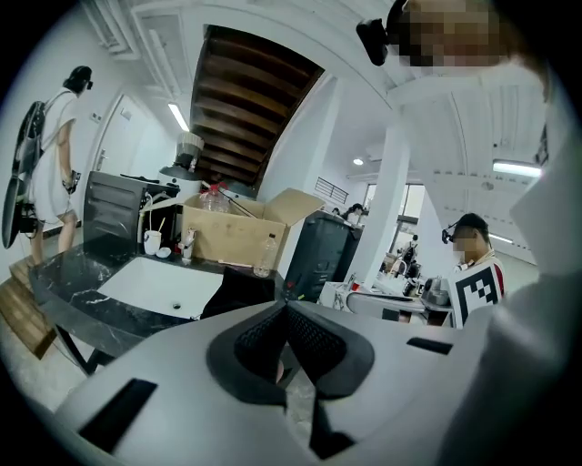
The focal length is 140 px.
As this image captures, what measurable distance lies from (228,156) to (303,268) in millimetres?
2140

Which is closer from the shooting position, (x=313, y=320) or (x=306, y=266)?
(x=313, y=320)

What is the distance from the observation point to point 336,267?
4.853 feet

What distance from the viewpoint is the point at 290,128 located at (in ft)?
5.953

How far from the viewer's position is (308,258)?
123.4 cm

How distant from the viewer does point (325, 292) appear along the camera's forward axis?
98.4cm

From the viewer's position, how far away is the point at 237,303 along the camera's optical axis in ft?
1.109

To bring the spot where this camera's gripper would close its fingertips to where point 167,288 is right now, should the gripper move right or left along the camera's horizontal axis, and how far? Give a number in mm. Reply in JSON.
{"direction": "left", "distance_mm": 413}

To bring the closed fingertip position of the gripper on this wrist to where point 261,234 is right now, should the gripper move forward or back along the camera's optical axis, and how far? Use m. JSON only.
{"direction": "forward", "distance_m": 0.591}

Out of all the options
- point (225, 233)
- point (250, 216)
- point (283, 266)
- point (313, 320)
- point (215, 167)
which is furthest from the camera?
point (215, 167)

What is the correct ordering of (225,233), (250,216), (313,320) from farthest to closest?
(250,216)
(225,233)
(313,320)

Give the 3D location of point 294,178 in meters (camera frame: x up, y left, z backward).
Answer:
(0.489, -0.048, -1.197)

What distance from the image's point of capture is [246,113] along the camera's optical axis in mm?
1424

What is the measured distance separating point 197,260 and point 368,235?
58.84 inches

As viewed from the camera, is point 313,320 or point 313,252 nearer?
point 313,320

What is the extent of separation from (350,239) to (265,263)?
124.6cm

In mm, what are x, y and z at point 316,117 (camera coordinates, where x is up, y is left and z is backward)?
(1105, -269, -1082)

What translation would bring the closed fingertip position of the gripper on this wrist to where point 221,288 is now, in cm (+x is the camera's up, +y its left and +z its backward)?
(-13.3, 23.4, -30.6)

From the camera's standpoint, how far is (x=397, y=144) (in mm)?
1147

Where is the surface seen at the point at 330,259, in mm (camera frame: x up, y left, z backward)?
(-275, -419, -1336)

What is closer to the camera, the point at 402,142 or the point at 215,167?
the point at 402,142

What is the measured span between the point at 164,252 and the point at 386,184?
188.0 cm

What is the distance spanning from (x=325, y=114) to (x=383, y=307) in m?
1.405

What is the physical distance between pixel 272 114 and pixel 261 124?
0.199 m

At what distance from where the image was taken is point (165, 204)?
0.553 metres

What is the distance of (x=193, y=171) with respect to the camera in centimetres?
142.4

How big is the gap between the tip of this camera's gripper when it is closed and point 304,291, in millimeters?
1292
